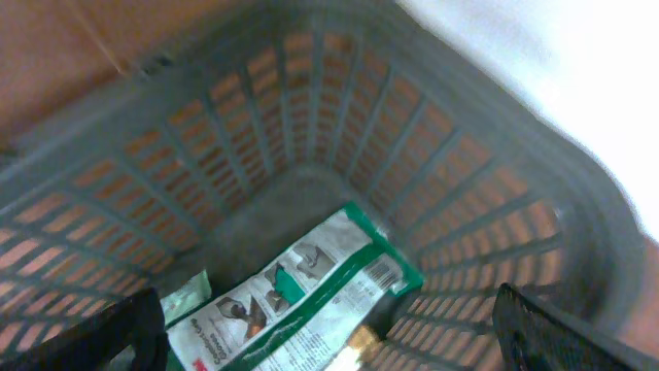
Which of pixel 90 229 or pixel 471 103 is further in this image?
pixel 90 229

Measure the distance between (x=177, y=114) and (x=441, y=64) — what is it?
18.1 centimetres

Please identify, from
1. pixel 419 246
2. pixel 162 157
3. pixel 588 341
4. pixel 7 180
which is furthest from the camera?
pixel 419 246

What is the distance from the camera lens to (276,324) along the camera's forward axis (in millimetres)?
347

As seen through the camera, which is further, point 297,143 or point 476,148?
point 297,143

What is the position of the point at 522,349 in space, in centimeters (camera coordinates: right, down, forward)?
(4.7, 4.0, 8.1)

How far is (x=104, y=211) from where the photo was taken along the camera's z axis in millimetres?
251

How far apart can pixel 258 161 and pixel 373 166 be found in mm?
124

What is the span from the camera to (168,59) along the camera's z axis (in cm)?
20.4

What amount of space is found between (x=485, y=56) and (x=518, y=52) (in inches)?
1.98

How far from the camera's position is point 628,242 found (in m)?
0.185

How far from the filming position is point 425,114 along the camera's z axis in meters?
0.249

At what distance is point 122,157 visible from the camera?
0.226 metres

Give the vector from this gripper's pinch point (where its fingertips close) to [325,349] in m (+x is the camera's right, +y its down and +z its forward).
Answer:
(-0.005, 0.135, 0.248)

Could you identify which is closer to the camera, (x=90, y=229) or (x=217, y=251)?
(x=90, y=229)

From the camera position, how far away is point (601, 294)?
0.183 m

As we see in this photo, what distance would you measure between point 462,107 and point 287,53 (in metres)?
0.139

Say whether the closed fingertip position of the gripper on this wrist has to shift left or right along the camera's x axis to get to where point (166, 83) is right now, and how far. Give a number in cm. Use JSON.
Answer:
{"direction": "left", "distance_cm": 10.4}

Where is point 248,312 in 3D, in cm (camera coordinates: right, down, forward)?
(-8.7, 13.3, 35.1)

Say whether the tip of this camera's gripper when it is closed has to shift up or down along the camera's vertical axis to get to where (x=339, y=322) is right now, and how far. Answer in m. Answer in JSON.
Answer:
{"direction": "down", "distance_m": 0.109}

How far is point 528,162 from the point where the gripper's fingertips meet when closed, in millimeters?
176

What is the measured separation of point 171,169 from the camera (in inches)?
10.65

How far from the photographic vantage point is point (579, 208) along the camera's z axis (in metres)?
0.196

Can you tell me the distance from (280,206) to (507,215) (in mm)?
277

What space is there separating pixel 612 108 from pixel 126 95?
541 mm

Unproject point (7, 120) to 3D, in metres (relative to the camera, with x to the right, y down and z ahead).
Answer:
(-0.201, -0.041, 0.206)

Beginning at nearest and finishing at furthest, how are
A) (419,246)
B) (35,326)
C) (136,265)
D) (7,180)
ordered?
1. (7,180)
2. (35,326)
3. (136,265)
4. (419,246)
